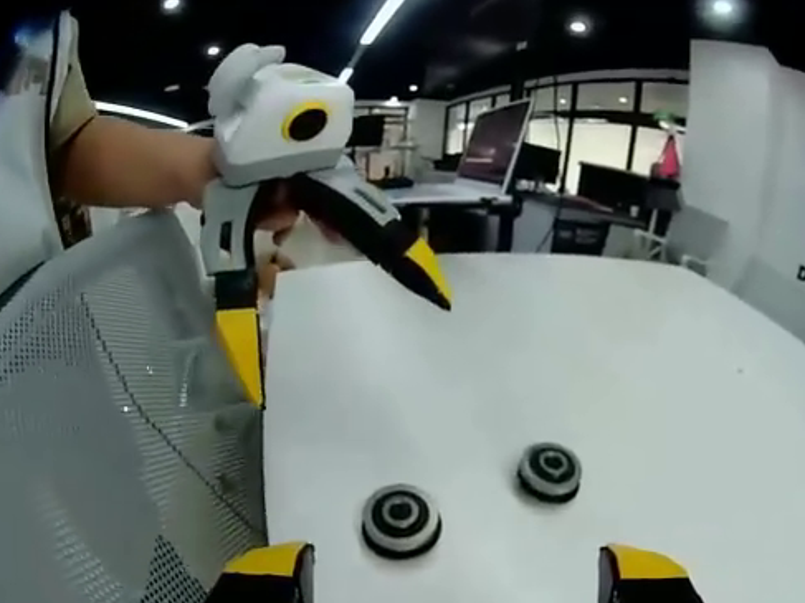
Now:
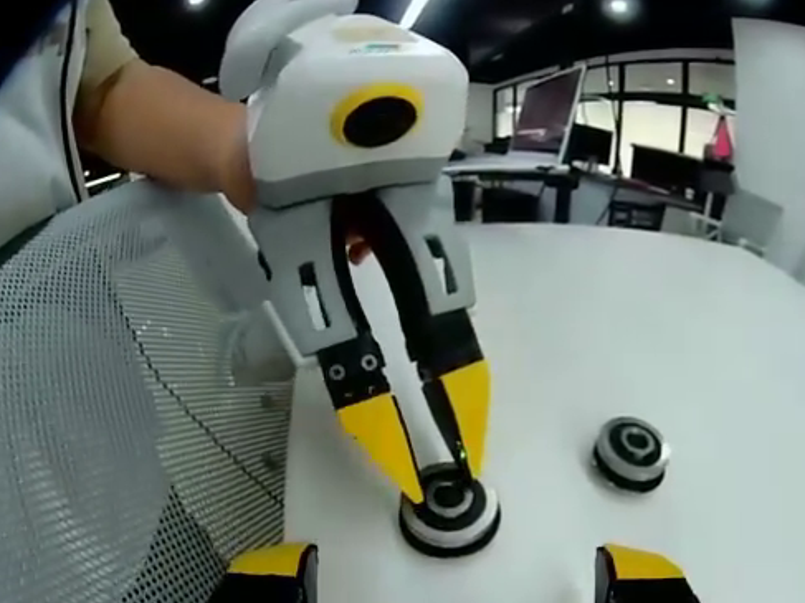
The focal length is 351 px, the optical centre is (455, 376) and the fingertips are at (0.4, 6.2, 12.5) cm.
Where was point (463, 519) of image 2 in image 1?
[412, 528]
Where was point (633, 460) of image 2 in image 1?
[551, 478]
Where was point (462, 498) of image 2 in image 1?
[410, 510]
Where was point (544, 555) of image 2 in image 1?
[480, 558]
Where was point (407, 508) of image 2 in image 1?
[367, 517]
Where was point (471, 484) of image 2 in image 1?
[417, 499]
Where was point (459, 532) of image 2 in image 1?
[410, 538]
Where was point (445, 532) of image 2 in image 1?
[398, 539]
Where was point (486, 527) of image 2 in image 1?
[431, 534]
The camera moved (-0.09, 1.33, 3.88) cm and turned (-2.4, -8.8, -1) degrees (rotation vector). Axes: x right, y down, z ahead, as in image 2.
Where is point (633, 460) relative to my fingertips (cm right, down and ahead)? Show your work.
Match in image 1: (551, 478)
Lens distortion: too large to triangulate
Depth by eye ≈ 15.8 cm
Right of the camera ≈ 9.1 cm
Down from the camera ≈ 4.2 cm
From the fingertips = (right, down, depth) - fingertips = (9.1, 4.2, 15.8) - (0.4, 6.2, 12.5) = (8.7, -2.0, 3.3) cm
Between the fingers? no
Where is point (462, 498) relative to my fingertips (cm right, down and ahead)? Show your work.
Match in image 1: (410, 510)
Lens distortion: small
Corrected for the turn = (410, 510) rotated by (2.4, 8.8, 1) degrees = (462, 492)
Disparity in y = 492 - 498 = -6 px, too small to triangulate
Depth by eye ≈ 14.2 cm
Right of the camera ≈ 0.3 cm
Down from the camera ≈ 5.1 cm
From the fingertips = (right, down, depth) - fingertips = (0.3, 5.1, 14.2) - (0.4, 6.2, 12.5) = (-0.1, -1.1, 1.7) cm
Between the fingers? no
